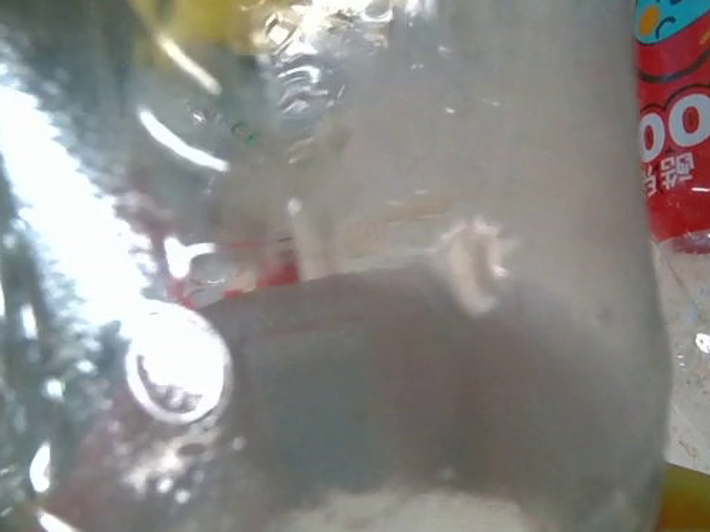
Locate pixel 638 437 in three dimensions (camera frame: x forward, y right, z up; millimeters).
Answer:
(186, 96, -58)

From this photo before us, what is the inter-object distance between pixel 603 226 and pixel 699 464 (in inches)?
3.43

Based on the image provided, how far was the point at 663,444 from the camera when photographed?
0.605 feet

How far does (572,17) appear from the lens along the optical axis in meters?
0.223

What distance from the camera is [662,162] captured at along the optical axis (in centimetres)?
14.5

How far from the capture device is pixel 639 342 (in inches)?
7.74

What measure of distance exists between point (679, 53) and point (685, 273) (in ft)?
0.260

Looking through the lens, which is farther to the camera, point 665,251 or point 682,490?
point 665,251

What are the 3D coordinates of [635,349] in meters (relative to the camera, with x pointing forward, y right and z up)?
(0.196, 0.100, -0.030)

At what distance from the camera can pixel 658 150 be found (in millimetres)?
146

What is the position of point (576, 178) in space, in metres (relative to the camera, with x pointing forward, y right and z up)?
(0.214, 0.087, 0.034)

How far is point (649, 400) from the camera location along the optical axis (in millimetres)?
190

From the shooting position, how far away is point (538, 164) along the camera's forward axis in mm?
216

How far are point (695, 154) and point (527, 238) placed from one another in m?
0.080

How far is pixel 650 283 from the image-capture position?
200 millimetres

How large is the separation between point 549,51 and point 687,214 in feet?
0.366

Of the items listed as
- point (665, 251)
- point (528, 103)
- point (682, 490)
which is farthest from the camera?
point (528, 103)

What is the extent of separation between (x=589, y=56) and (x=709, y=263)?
0.313 ft

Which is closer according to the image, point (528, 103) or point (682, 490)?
point (682, 490)

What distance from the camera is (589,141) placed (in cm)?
21.6

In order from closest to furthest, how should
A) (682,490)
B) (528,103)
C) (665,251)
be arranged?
(682,490), (665,251), (528,103)

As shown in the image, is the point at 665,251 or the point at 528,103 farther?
the point at 528,103

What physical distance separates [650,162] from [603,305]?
0.231 ft
